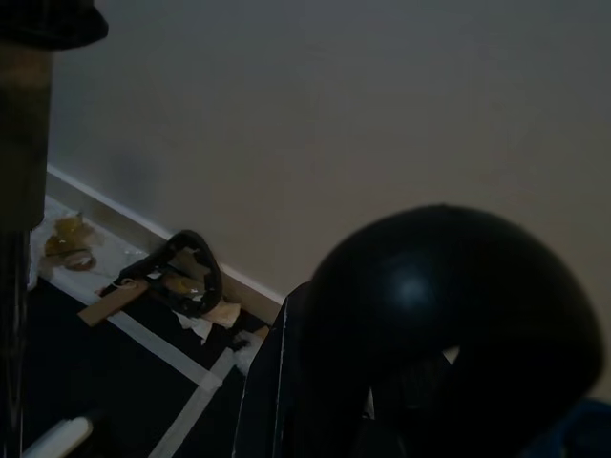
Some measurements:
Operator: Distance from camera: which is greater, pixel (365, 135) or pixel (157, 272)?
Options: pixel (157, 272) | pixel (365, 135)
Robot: pixel (157, 272)
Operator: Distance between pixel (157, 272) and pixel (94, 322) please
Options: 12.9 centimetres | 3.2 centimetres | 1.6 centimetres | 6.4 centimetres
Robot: 12.9 centimetres
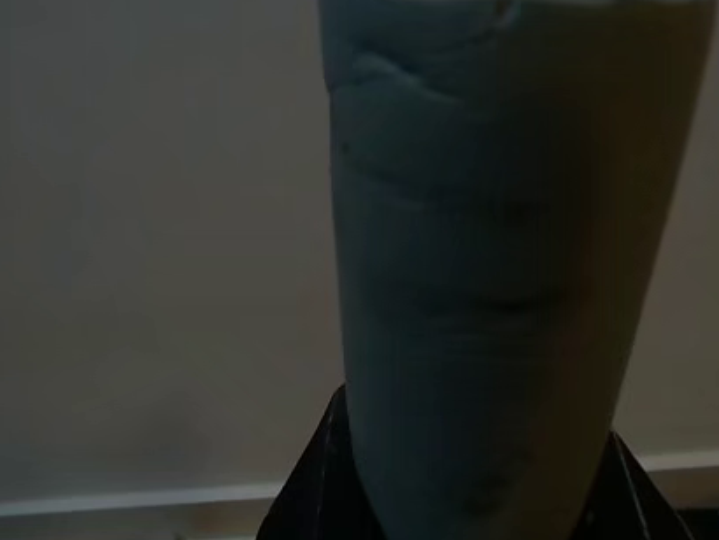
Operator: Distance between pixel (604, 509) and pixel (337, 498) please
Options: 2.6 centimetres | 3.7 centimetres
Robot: 2.6 centimetres
